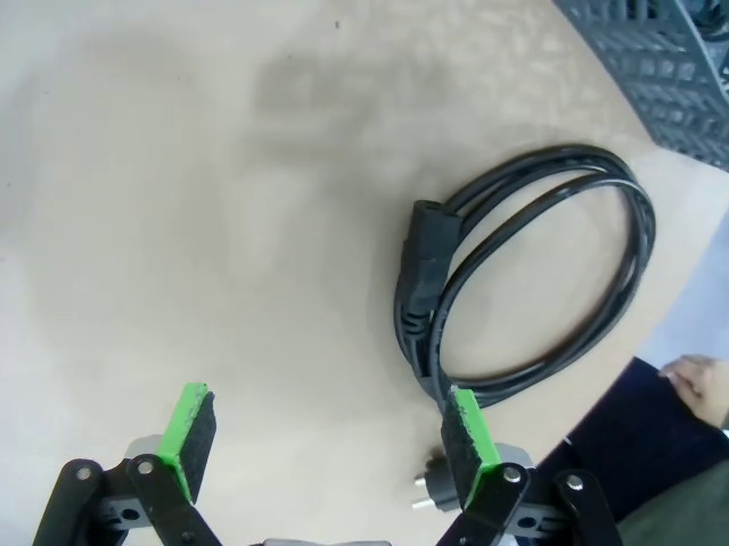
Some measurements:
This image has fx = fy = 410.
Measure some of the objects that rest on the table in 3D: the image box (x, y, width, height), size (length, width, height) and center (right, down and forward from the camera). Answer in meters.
- black power cable: [394, 144, 261, 266], [0.159, 0.130, 0.030], [0.092, 0.007, 0.195] m

